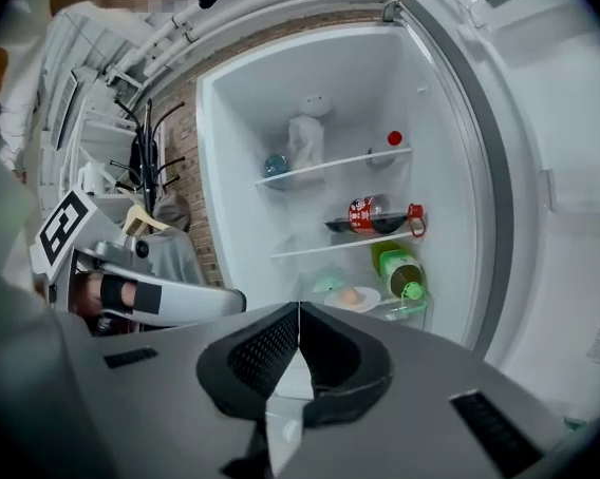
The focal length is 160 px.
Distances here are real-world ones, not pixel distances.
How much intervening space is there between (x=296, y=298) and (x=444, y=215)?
1.732 feet

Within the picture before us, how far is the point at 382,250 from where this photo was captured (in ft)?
1.662

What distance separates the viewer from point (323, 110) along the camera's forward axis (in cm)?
39.9

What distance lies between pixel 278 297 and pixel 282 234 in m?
0.222

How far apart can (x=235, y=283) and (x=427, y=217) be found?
454 millimetres

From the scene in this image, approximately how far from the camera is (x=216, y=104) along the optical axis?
0.834 ft

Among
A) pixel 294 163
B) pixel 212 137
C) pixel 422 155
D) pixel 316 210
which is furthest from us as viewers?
pixel 316 210

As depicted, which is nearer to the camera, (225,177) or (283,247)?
(225,177)

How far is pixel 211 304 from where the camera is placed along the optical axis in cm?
8.8

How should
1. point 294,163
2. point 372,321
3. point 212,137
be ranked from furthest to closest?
point 294,163
point 212,137
point 372,321

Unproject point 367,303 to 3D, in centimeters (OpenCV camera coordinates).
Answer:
(17.3, 16.7, 38.4)

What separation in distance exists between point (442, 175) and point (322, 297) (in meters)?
0.461

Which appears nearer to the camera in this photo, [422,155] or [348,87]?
[422,155]

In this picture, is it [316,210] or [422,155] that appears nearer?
[422,155]

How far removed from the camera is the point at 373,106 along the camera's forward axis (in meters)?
0.393

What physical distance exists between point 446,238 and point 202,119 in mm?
562

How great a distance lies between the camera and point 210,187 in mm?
263

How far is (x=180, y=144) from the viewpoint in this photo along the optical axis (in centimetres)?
91.4

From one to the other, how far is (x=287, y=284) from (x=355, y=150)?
0.586 meters

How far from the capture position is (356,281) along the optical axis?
549mm

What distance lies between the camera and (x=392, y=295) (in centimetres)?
38.5

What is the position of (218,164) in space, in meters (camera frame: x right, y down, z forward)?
(-0.156, -0.142, 0.264)

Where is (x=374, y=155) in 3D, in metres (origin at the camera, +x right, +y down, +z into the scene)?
(0.176, -0.196, 0.326)
